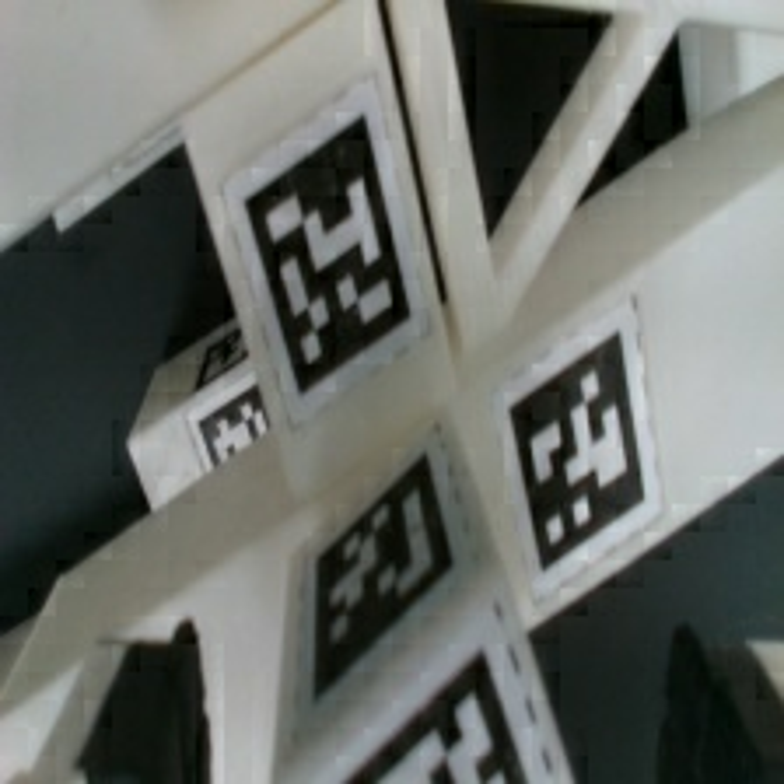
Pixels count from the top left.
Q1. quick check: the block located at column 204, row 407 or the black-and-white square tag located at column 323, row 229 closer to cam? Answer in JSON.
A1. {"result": "black-and-white square tag"}

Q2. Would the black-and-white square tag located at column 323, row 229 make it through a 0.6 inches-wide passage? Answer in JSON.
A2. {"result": false}

